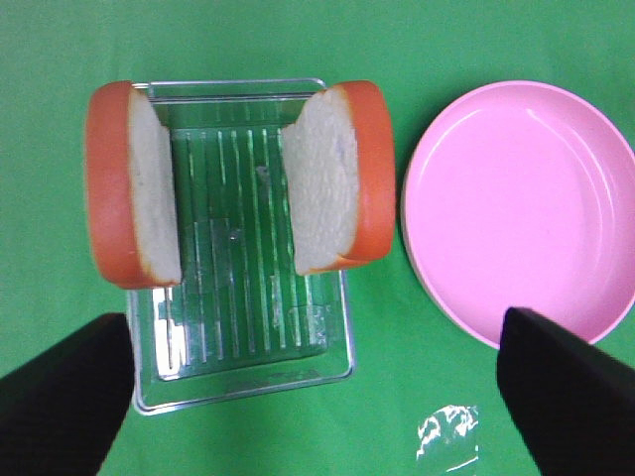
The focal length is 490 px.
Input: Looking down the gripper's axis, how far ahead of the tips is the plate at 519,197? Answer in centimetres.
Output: 27.6 cm
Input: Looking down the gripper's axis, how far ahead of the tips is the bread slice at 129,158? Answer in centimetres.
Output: 11.0 cm
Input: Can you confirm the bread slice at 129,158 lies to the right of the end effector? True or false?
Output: false
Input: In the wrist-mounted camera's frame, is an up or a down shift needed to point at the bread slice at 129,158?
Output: up
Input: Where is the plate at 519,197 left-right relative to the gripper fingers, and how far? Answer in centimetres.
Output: 17.0 cm to the right
